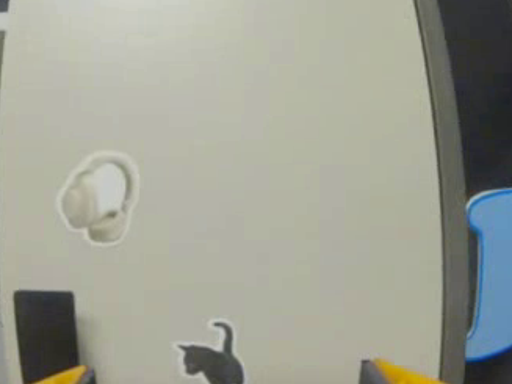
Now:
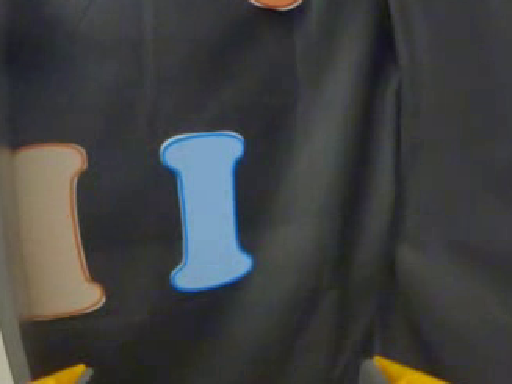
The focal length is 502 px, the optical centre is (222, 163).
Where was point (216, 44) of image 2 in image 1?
[505, 90]
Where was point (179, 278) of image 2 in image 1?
[469, 345]
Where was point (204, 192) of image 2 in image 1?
[501, 253]
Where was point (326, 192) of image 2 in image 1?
out of view
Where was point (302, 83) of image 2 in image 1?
out of view
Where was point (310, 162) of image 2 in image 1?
out of view
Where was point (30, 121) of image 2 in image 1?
hidden
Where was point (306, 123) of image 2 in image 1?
out of view
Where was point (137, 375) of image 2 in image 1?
out of view
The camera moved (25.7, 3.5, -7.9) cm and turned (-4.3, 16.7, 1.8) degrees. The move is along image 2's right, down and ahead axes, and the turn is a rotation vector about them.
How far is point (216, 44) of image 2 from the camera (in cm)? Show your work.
Match in image 1: (505, 90)
Lens distortion: too large to triangulate
Depth by eye ~ 91.5 cm
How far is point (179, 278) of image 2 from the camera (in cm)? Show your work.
Match in image 1: (469, 345)
Lens distortion: too large to triangulate
Depth by eye ~ 87.5 cm
